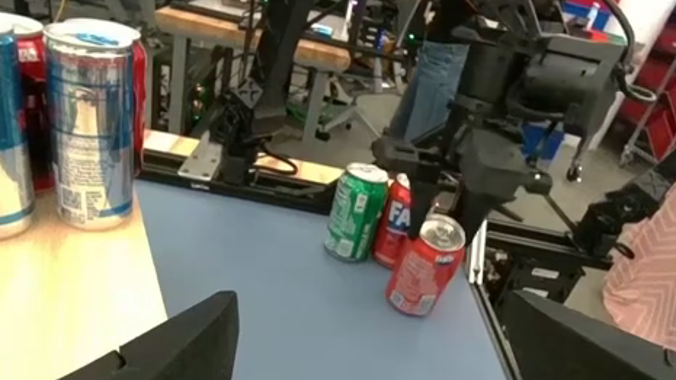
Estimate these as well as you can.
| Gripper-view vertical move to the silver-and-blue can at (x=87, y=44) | up |
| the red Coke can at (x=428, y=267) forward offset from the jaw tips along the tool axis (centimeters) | 39.2 |
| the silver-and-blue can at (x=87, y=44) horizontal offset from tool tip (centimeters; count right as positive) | -15.5 |
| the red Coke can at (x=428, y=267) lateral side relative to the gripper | right |
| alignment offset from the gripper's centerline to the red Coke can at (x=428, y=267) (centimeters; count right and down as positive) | 9.9, 16.6 |
